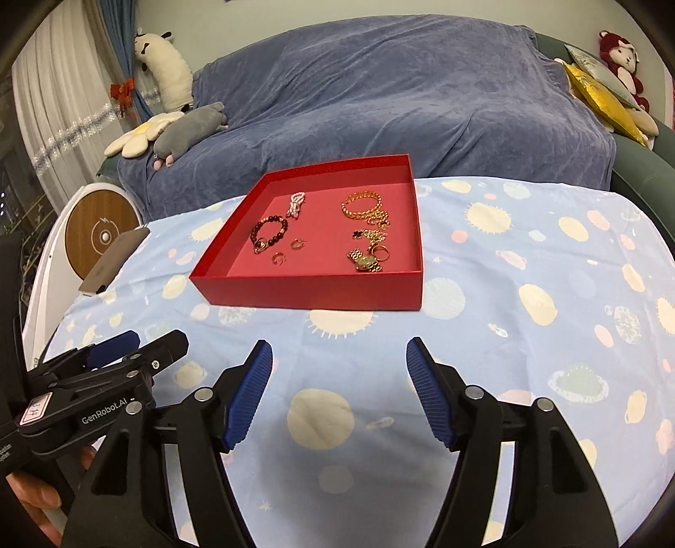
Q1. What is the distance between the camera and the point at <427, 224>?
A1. 30.7 centimetres.

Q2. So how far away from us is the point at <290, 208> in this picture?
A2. 37.4 centimetres.

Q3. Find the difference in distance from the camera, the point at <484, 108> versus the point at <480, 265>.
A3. 41.8 centimetres.

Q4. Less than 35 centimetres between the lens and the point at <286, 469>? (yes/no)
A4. Yes.

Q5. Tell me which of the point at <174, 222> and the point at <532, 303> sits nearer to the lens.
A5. The point at <532, 303>.

